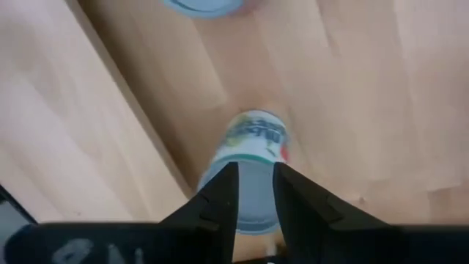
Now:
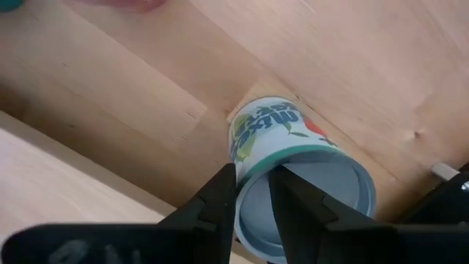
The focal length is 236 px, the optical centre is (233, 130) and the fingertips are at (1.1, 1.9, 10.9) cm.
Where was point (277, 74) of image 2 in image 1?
[287, 101]
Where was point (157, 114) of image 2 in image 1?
[191, 85]
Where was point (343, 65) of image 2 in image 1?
[334, 123]
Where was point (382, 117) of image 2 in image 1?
[344, 174]
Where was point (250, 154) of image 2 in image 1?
[237, 146]
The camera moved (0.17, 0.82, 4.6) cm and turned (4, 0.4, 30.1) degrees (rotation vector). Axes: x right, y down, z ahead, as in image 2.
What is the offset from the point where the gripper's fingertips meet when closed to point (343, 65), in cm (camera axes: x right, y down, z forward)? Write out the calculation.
Match in image 1: (334, 123)
Lens distortion: small
Corrected for the turn = (334, 123) rotated by (-4, -0.4, -30.1) degrees = (319, 90)
Disparity in y = 90 - 65 = 25 px
Pixels from centre = 90 - 130 = -40 px
Depth = (focal length * move down - pixels from centre * move ahead) / disparity = (236 * 0.82 - (-40) * 4.6) / 25 = (193.52 - (-184)) / 25 = 377.52 / 25 = 15.1 cm
Right of the camera = (x - centre x) * depth / focal length = (343 - 233) * 15.1 / 236 = 7.0 cm
Down from the camera = (y - centre y) * depth / focal length = (65 - 130) * 15.1 / 236 = -4.2 cm
Offset = (right, down, depth) - fingertips = (7.0, -4.2, 15.1) - (1.1, 1.9, 10.9) = (5.9, -6.1, 4.2) cm
Is that point where the fingertips would close? no
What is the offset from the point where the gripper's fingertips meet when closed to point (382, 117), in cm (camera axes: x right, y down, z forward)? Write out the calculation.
Match in image 1: (344, 174)
Lens distortion: small
Corrected for the turn = (344, 174) rotated by (-4, -0.4, -30.1) degrees = (354, 129)
Disparity in x = 354 - 382 = -28 px
Pixels from centre = 354 - 233 = 121 px
Depth = (focal length * move right - pixels from centre * move ahead) / disparity = (236 * 0.17 - 121 * 4.6) / (-28) = (40.12 - 556.6) / (-28) = -516.48 / (-28) = 18.4 cm
Right of the camera = (x - centre x) * depth / focal length = (382 - 233) * 18.4 / 236 = 11.6 cm
Down from the camera = (y - centre y) * depth / focal length = (117 - 130) * 18.4 / 236 = -1.0 cm
Offset = (right, down, depth) - fingertips = (11.6, -1.0, 18.4) - (1.1, 1.9, 10.9) = (10.5, -2.9, 7.5) cm
Is that point where the fingertips would close? no
